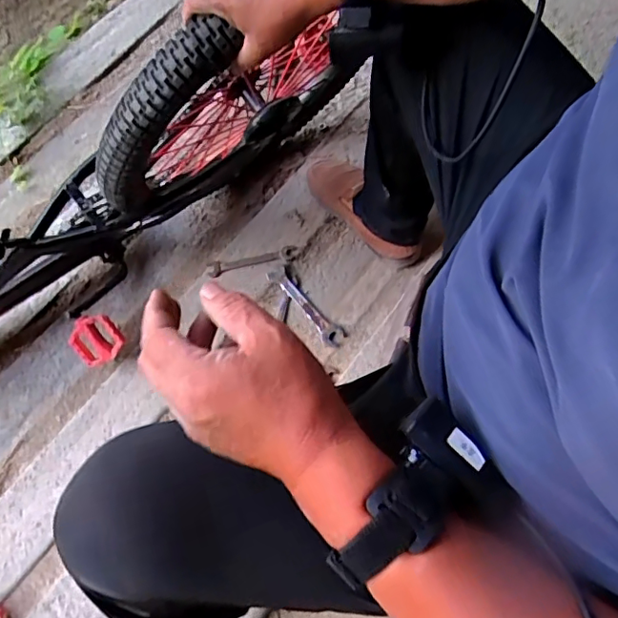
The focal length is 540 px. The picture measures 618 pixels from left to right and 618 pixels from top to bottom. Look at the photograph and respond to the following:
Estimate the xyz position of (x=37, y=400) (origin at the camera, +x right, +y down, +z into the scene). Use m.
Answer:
(-0.422, 0.142, 0.842)

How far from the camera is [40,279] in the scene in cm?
89.1

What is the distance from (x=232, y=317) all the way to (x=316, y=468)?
0.320 feet

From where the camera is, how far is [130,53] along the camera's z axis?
1169mm

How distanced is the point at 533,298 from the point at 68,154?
1.00 meters

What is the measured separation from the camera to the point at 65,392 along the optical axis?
33.48 inches

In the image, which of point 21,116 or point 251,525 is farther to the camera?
point 21,116

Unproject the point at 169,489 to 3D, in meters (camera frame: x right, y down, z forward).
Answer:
(-0.091, 0.117, 0.351)

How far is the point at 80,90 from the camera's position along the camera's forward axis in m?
1.13

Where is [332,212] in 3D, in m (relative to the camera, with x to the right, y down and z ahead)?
(0.040, -0.167, 0.934)

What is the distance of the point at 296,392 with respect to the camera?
29.4 centimetres

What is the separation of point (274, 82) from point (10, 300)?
1.775 feet

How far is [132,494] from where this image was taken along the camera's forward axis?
0.34 m

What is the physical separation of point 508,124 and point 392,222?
0.33m

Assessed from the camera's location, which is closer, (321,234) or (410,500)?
(410,500)

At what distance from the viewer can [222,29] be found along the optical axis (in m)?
0.52

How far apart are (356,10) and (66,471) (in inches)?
28.41

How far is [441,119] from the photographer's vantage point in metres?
0.55

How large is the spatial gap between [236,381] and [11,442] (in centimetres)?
70.7

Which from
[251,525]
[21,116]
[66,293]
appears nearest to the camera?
[251,525]

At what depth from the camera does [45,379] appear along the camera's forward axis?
2.762ft

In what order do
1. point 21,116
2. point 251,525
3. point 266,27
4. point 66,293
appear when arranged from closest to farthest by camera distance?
point 251,525 → point 266,27 → point 66,293 → point 21,116
